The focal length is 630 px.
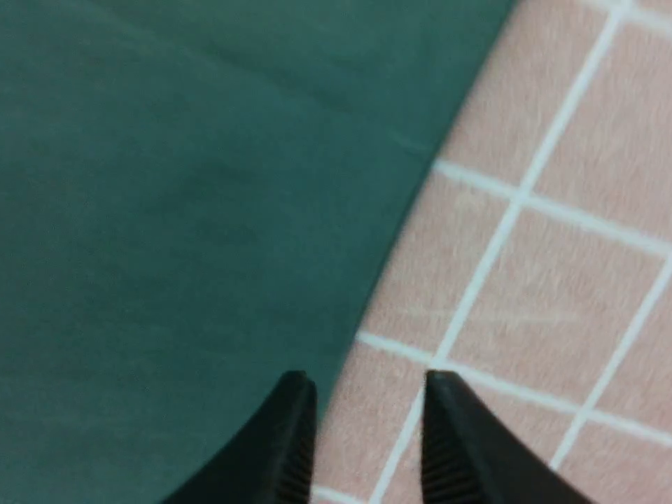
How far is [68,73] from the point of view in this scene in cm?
15.2

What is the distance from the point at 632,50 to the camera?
0.153m

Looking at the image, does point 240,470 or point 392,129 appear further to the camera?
point 392,129

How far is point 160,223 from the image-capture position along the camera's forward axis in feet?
0.529

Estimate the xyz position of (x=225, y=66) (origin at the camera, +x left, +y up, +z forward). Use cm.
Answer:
(2.6, 4.4, 15.1)

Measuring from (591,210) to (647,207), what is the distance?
0.015 meters

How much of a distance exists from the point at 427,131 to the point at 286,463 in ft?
0.312

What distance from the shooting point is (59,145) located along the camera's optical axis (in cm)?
15.6

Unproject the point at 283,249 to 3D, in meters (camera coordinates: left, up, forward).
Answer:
(0.014, 0.001, 0.163)

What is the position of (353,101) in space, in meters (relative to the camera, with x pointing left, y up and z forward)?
(-0.004, 0.036, 0.153)

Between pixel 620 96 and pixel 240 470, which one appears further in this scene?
pixel 620 96

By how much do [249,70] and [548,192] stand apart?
3.19 inches

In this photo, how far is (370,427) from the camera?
7.16 inches

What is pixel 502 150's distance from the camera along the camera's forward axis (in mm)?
160

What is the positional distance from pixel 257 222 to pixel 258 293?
1.9cm

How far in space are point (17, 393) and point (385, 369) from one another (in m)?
0.100

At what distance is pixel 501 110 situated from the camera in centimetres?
15.7

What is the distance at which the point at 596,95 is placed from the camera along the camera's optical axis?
15.6cm

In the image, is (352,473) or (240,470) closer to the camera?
(240,470)

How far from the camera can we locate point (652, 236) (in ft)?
0.541

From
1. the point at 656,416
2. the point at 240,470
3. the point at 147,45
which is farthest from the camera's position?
the point at 656,416

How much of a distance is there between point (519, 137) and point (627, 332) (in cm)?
6.3

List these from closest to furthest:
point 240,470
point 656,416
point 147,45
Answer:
point 240,470, point 147,45, point 656,416
